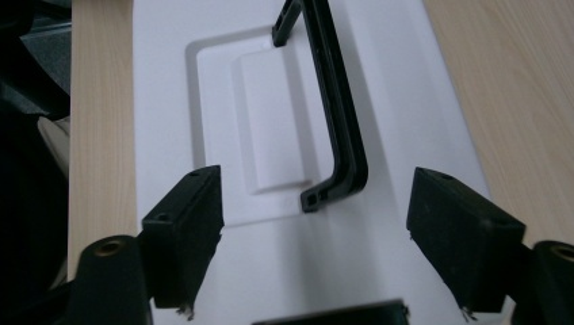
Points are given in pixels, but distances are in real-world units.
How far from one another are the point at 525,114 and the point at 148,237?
35.9 centimetres

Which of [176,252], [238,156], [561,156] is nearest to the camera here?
[176,252]

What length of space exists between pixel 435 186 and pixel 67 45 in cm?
143.1

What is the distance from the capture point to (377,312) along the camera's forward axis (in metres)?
0.13

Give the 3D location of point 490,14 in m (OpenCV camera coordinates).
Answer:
(0.225, -0.163, 0.322)

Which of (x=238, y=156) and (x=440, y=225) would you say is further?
(x=238, y=156)

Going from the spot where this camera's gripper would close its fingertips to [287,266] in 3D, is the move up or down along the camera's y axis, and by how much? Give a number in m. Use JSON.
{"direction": "down", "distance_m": 0.042}

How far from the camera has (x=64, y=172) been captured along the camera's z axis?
402mm

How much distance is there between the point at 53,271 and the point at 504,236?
18.28 inches

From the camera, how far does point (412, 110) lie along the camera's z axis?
0.501 ft

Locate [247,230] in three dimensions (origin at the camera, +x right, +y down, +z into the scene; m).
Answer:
(-0.019, 0.034, 0.144)

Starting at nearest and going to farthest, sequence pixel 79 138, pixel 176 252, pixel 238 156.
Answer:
pixel 176 252
pixel 238 156
pixel 79 138

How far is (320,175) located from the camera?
0.15m

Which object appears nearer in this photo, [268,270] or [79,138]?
[268,270]

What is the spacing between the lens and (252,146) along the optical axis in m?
0.16

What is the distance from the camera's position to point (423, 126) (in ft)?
0.49

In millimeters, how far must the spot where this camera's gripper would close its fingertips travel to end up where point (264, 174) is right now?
45

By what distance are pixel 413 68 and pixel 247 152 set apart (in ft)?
0.33

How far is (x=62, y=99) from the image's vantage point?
0.56 metres

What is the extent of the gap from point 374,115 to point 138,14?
162 mm

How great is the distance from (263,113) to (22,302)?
0.39 meters

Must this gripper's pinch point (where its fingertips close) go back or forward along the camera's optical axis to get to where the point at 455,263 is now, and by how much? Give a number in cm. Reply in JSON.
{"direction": "back", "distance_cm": 3.8}

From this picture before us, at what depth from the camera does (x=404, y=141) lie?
149 millimetres

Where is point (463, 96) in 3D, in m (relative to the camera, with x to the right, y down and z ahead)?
(0.182, -0.067, 0.301)

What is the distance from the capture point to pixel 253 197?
0.15 metres

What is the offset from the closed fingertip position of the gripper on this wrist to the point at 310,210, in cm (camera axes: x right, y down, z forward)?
(0.3, 1.7, 2.9)

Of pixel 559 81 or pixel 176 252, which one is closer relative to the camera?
pixel 176 252
